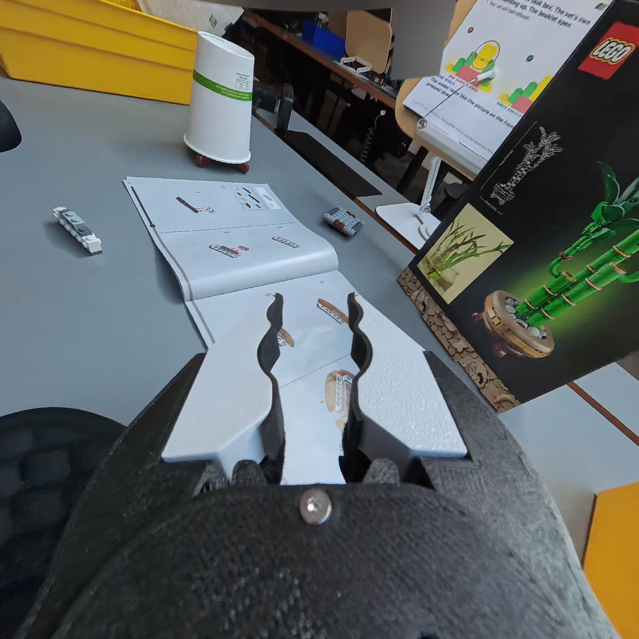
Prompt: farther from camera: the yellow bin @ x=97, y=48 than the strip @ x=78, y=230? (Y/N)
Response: Y

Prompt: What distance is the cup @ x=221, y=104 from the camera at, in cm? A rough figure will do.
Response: Approximately 32 centimetres.

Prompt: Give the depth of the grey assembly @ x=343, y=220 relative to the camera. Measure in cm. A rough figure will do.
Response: 38 centimetres.

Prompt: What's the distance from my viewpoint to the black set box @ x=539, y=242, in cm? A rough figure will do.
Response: That's 23 centimetres.

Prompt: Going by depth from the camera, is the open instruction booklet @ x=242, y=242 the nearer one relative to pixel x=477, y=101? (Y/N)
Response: Y

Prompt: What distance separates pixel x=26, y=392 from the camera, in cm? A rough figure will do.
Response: Depth: 15 centimetres.

